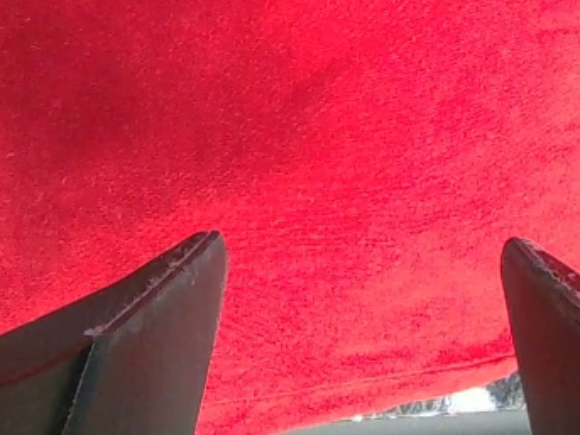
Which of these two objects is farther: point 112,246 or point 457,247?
point 457,247

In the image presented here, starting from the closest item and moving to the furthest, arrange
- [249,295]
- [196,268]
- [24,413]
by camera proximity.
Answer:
[24,413] → [196,268] → [249,295]

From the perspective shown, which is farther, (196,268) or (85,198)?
(85,198)

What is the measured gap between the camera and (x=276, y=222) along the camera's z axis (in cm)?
17.9

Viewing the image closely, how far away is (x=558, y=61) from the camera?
18.6cm

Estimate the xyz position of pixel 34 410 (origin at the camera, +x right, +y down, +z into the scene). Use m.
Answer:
(-0.026, 0.019, 0.071)

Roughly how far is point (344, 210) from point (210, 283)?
0.178ft

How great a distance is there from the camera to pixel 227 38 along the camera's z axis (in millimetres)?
154

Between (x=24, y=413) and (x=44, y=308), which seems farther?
(x=44, y=308)

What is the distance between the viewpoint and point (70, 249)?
16.4 centimetres

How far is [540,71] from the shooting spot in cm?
18.5

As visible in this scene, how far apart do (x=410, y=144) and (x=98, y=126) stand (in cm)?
8.1

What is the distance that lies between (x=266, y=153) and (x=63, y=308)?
0.077m

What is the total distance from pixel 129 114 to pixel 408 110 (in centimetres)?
7.2

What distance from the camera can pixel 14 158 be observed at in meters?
0.151

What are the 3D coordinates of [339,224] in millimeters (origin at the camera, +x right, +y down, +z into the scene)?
(14, 2, 186)

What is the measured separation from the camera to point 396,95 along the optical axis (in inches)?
6.85

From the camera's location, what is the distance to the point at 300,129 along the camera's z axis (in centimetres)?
16.9

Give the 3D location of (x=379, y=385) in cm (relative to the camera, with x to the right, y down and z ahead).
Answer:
(2.9, 5.4, 21.5)

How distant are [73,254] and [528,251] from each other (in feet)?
0.346

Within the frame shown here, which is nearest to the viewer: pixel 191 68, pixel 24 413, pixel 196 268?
pixel 24 413

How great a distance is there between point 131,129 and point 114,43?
2.0cm

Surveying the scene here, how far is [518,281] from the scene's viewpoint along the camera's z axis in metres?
0.138
